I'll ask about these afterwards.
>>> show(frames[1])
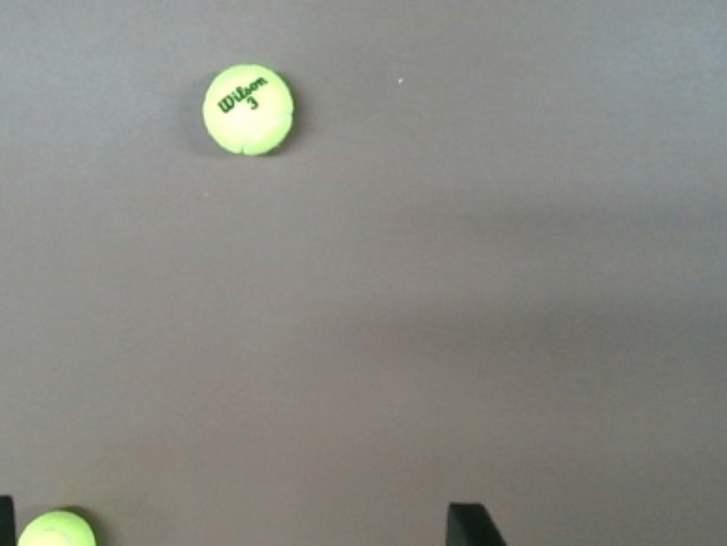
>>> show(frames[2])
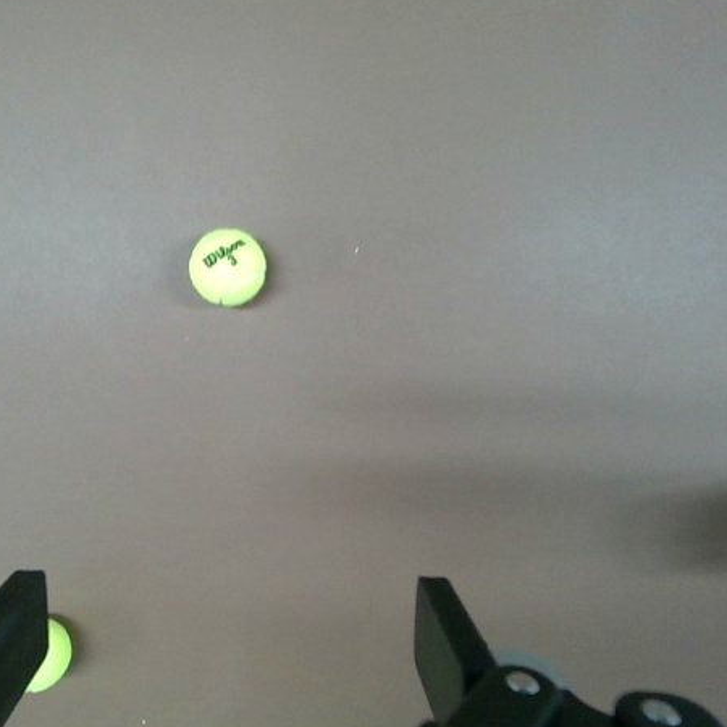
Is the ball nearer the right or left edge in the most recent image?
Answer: left
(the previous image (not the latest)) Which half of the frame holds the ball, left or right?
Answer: left
